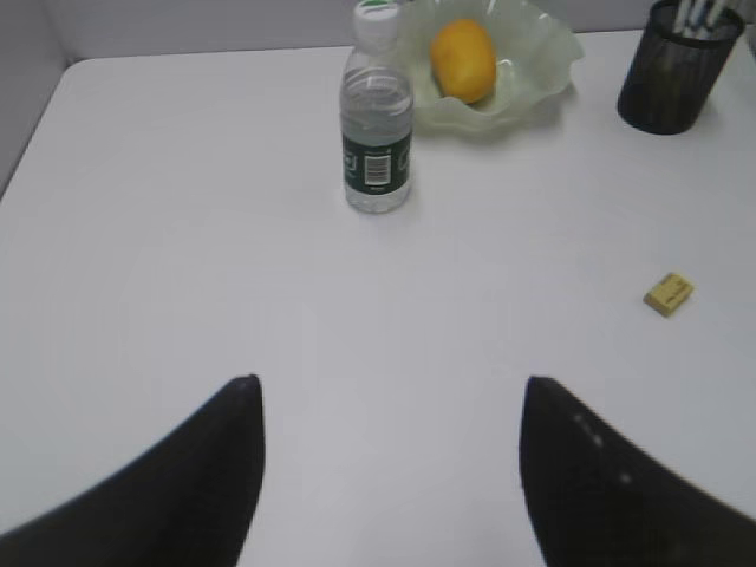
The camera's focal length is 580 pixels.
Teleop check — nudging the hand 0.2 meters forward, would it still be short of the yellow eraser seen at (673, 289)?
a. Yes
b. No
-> a.
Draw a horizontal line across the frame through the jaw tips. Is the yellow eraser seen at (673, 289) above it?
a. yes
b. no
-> a.
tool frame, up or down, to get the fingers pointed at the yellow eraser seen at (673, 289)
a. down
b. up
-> a.
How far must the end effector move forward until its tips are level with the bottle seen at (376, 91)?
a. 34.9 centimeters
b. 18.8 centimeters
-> a.
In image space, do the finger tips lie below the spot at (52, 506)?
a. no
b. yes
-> a.
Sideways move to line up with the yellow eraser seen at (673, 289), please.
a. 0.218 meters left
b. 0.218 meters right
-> b.
